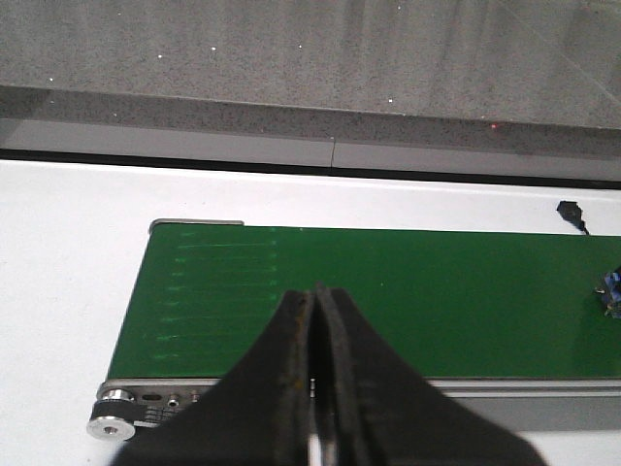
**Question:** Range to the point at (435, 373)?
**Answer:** Approximately 322 mm.

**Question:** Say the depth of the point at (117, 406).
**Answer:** Approximately 282 mm.

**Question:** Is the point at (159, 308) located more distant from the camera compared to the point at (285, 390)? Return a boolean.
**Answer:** True

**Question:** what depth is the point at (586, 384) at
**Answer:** Approximately 327 mm.

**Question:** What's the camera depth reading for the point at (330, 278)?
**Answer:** Approximately 381 mm.

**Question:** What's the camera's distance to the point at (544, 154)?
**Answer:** Approximately 608 mm.

